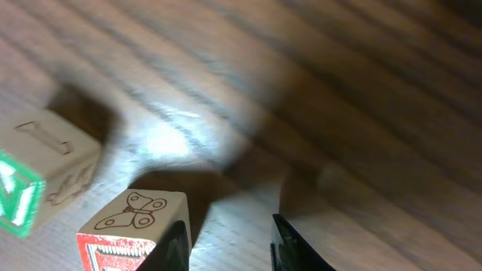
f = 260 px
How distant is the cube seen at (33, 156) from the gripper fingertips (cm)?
About 6.9 cm.
